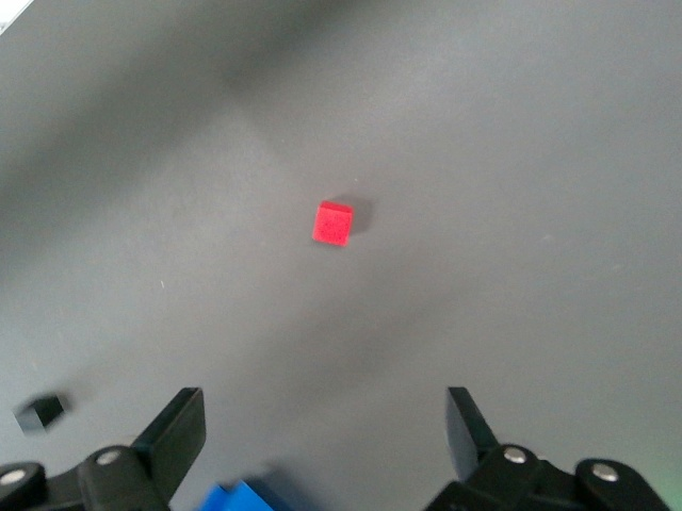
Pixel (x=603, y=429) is 0.000 m above the work surface.
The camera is 0.450 m above the work surface.
